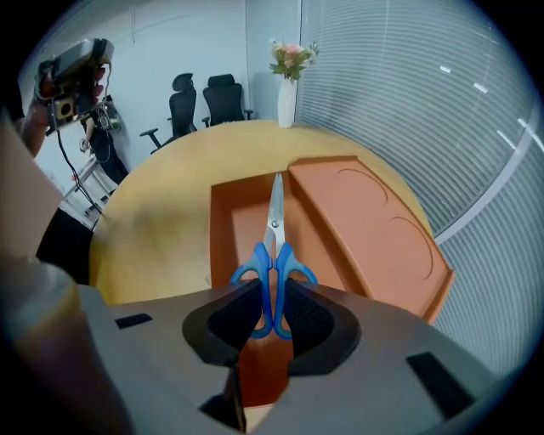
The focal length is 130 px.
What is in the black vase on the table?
The vase is white, and it holds flowers.

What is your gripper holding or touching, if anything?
The gripper is holding a pair of scissors with blue handles.

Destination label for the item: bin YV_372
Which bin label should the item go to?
Bin YV_372

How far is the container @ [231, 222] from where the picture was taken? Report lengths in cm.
20.5 cm

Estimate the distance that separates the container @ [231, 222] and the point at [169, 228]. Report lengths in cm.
11.8 cm

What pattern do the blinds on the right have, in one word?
Striped

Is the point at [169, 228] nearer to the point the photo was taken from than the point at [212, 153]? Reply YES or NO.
YES

